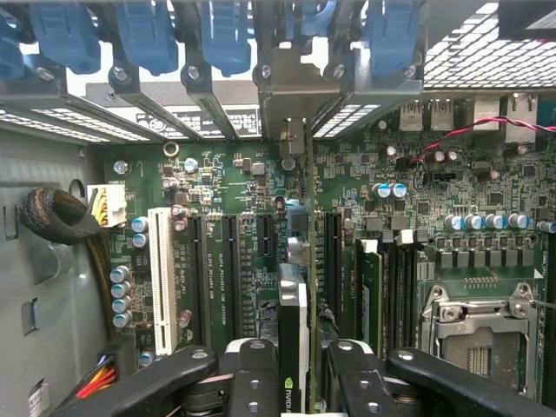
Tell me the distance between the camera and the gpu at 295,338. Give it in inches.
about 5.2 inches
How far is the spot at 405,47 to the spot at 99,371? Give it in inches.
about 8.0 inches
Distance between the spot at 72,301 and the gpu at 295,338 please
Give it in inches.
about 5.0 inches
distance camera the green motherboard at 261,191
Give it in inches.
about 8.1 inches
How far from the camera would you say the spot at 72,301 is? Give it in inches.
about 7.1 inches
